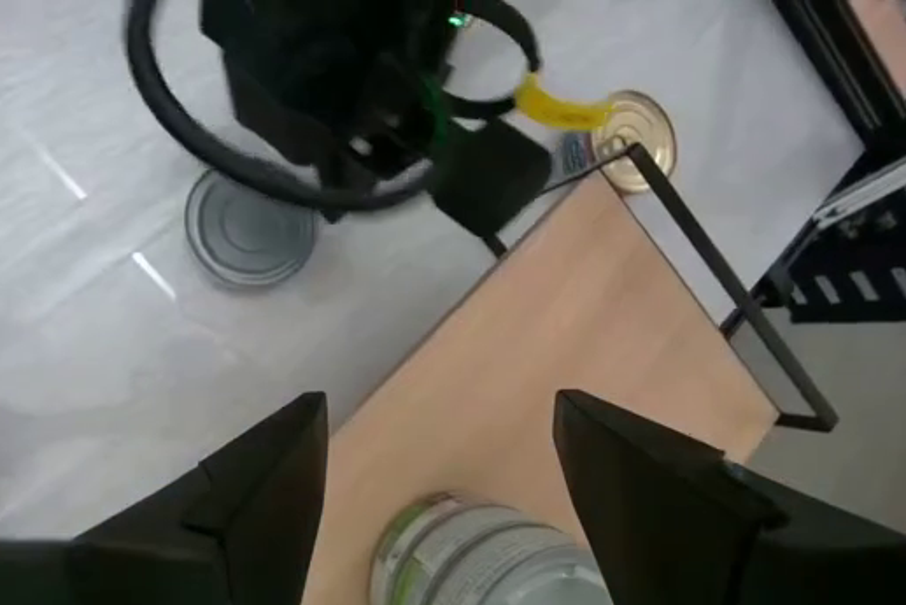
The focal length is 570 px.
Query: What's the distance from the claw tips to the silver-lidded tin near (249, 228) in cm?
Result: 28.9 centimetres
